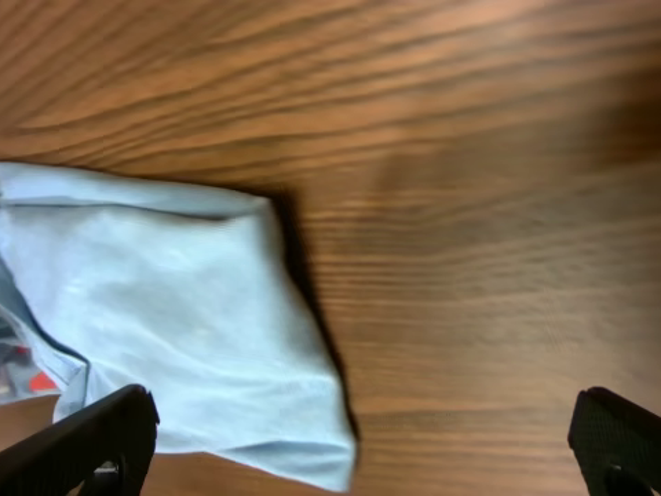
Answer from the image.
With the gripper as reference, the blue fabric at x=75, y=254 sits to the left.
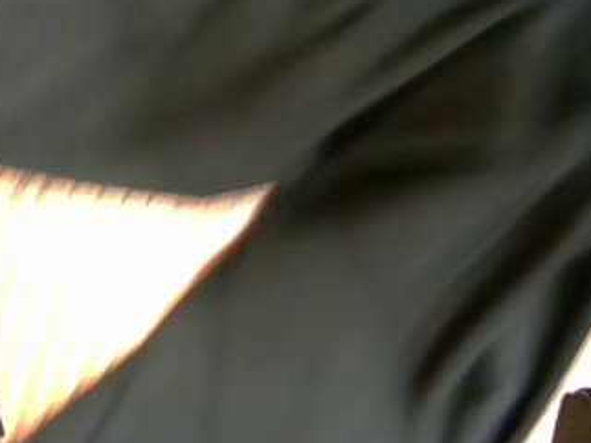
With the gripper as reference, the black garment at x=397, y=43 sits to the right.
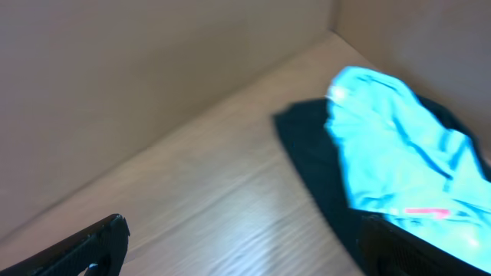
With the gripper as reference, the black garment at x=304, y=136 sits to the right.
